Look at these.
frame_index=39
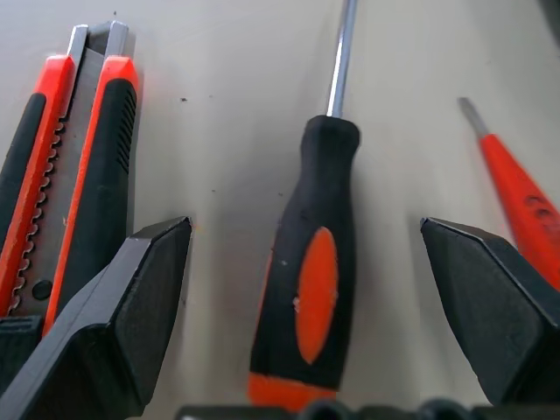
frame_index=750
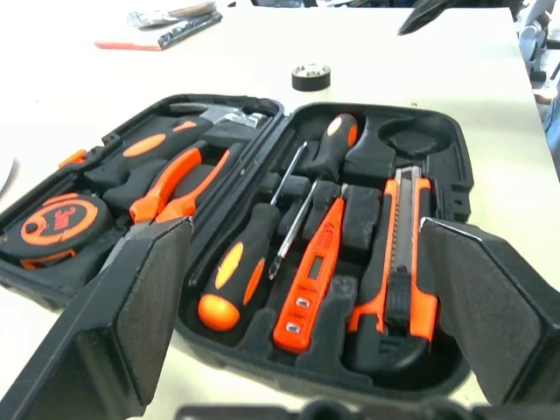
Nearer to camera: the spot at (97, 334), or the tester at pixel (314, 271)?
the spot at (97, 334)
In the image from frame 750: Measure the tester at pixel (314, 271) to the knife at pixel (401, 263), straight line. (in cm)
about 4.6 centimeters
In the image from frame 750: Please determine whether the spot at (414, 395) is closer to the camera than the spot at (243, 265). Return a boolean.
true
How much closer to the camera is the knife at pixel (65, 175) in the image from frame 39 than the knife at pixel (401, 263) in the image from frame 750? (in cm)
8.6 centimeters
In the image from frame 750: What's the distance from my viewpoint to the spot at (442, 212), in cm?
about 20.5 centimeters
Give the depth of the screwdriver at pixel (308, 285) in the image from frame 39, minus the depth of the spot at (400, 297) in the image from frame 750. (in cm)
-8.3 centimeters
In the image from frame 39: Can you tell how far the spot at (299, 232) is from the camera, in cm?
about 8.6 centimeters
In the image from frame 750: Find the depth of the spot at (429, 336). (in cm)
about 14.9 centimeters
